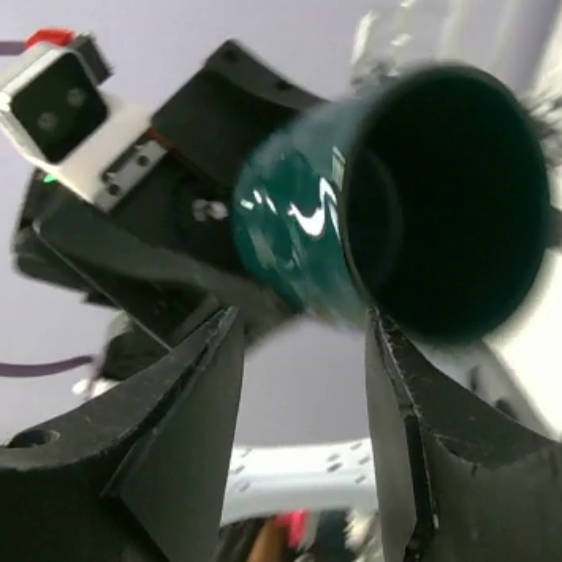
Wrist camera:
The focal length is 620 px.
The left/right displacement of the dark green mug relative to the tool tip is 0.035 m right.
